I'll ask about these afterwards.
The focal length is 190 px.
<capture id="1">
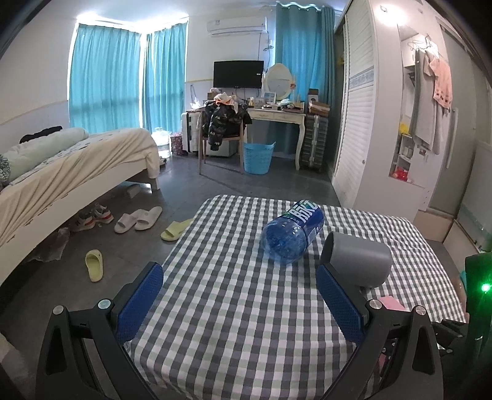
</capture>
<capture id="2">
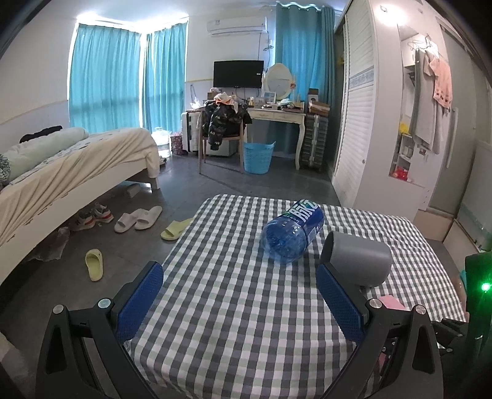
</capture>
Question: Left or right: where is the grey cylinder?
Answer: right

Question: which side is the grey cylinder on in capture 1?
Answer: right

